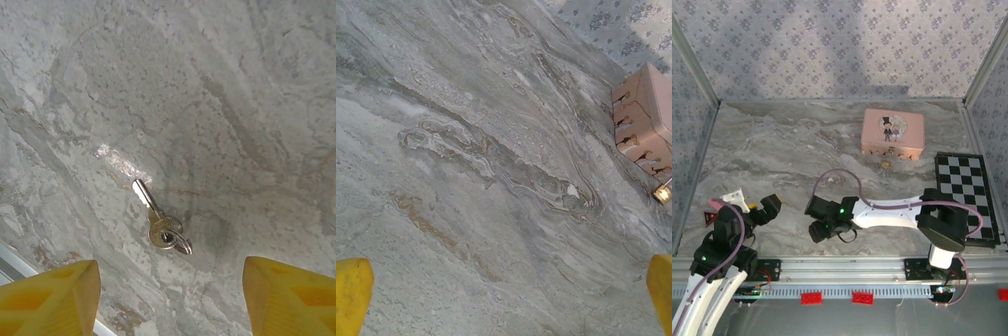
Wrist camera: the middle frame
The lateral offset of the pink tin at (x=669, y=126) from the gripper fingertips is 26 cm right.
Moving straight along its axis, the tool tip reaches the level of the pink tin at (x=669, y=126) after 35 cm.
